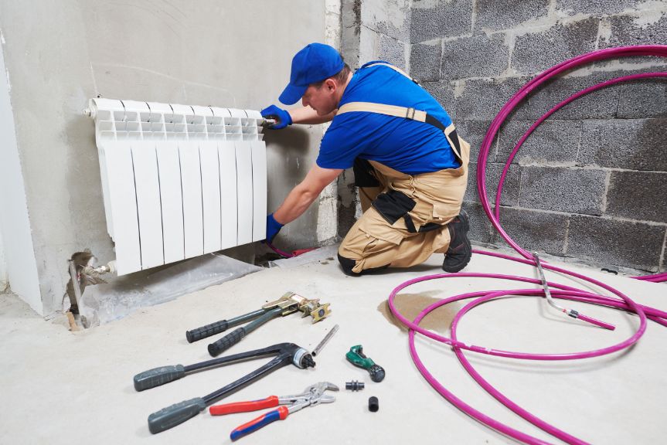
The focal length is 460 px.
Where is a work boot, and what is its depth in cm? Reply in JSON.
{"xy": [457, 245], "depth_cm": 179.5}
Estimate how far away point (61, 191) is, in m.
1.329
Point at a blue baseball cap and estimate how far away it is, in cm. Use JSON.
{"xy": [311, 70], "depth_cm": 154.5}
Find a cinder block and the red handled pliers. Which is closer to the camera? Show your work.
Cinder block: pixel (580, 104), depth ≈ 191.2 cm
Red handled pliers: pixel (272, 402), depth ≈ 101.0 cm
Depths: 101.0 < 191.2
Answer: red handled pliers
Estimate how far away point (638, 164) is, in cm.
181.5
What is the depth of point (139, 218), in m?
1.365
